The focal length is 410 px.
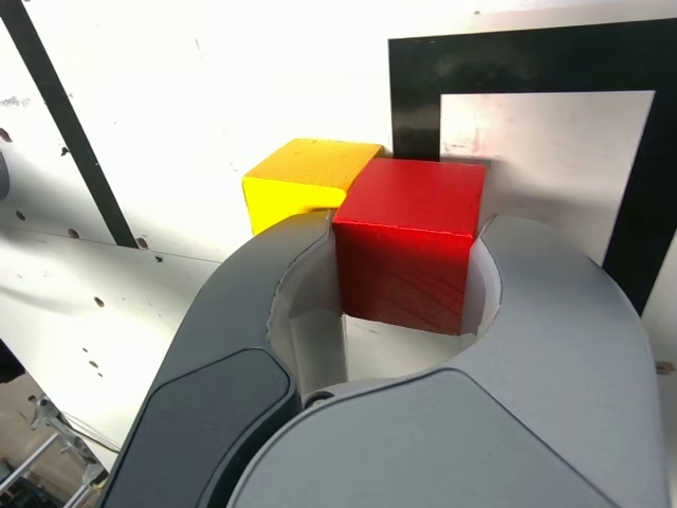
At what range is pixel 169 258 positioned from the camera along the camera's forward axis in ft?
0.840

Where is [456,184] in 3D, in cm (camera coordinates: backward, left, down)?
(-12.3, -3.6, -2.1)

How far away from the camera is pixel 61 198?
0.264 meters

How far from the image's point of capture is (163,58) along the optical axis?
6.93 inches

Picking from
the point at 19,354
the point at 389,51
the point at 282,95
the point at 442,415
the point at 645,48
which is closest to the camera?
the point at 442,415

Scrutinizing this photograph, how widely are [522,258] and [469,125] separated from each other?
0.074m

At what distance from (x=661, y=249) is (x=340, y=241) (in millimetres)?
116

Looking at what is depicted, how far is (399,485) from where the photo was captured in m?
0.051

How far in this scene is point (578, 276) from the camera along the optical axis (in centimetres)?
8.1

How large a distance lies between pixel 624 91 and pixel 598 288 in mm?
80

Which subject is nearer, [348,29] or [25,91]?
[348,29]

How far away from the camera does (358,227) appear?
112 millimetres

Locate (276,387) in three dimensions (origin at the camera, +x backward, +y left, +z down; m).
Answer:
(-0.068, 0.010, 0.022)

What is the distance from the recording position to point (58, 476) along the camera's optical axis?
378.5 cm

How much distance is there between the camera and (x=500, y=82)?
13.3 cm

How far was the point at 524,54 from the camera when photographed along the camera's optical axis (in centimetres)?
12.6

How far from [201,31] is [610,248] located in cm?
17.6

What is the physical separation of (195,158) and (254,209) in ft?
0.236

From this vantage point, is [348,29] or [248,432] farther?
[348,29]

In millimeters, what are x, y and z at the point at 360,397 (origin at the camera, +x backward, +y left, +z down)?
(-62, -4, 21)

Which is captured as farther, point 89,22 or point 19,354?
point 19,354

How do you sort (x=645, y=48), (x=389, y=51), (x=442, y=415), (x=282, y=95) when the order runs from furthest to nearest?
1. (x=282, y=95)
2. (x=389, y=51)
3. (x=645, y=48)
4. (x=442, y=415)

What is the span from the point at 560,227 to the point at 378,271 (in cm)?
8.0
